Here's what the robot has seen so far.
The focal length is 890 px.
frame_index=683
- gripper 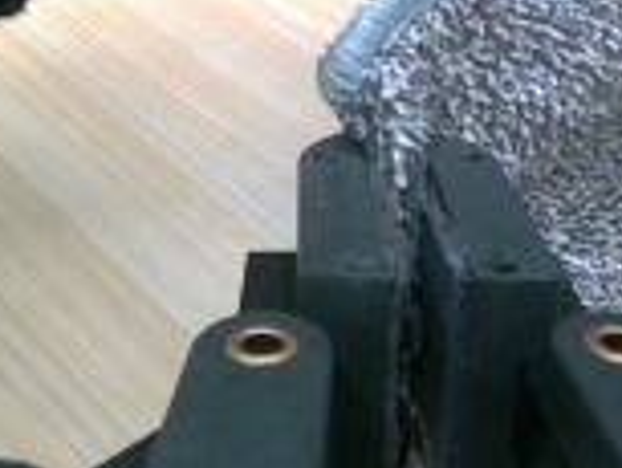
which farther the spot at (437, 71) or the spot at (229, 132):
The spot at (229, 132)
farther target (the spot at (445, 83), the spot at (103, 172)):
The spot at (103, 172)
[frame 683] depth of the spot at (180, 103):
22.8 cm
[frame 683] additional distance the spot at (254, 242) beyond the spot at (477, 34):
8.6 cm
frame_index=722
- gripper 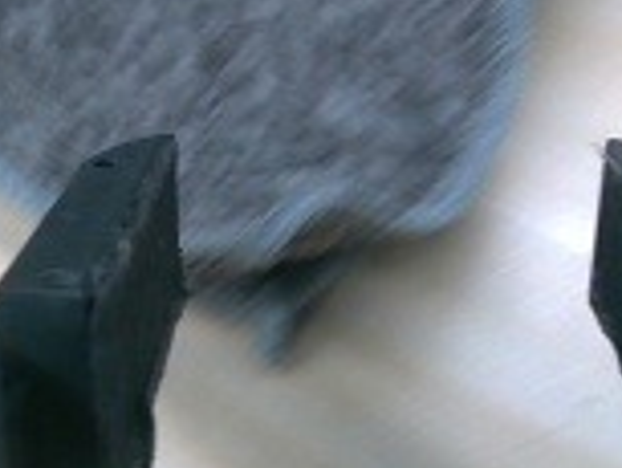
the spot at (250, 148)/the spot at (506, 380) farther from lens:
The spot at (250, 148)
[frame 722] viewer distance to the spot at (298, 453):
13.1 cm
